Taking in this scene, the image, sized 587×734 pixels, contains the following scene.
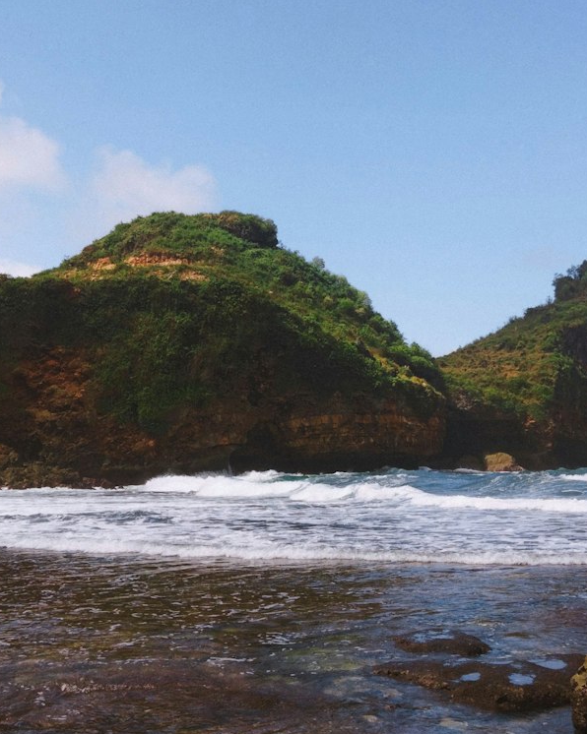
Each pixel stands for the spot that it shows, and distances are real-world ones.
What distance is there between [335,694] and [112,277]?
1538 inches

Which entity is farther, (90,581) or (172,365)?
(172,365)

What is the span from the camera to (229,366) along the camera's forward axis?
4015 cm

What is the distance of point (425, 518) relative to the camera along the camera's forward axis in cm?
1765

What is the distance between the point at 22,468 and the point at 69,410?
461 cm

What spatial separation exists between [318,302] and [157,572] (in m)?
45.5

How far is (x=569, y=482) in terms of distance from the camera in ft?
99.9

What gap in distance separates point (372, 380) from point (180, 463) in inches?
441

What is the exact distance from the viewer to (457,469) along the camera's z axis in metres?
48.9

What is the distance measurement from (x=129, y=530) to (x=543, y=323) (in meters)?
54.4

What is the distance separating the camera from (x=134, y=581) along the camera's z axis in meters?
9.69

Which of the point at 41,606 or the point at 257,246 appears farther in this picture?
the point at 257,246

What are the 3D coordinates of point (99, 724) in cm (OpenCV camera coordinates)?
(-112, 206, 488)

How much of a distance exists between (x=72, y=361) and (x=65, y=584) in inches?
1242

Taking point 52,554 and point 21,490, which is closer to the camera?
point 52,554

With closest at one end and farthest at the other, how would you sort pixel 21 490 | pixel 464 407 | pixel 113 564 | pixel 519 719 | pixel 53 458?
pixel 519 719, pixel 113 564, pixel 21 490, pixel 53 458, pixel 464 407

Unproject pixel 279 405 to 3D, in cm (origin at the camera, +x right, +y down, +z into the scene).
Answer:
(-73, 193, 4155)

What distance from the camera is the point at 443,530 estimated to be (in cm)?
1490

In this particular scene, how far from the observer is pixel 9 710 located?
5032 mm

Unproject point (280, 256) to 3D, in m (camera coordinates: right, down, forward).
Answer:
(-0.99, -8.26, 59.98)

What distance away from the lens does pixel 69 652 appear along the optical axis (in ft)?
21.1

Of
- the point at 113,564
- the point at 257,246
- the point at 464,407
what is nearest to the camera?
the point at 113,564

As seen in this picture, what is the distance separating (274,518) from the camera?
17783mm
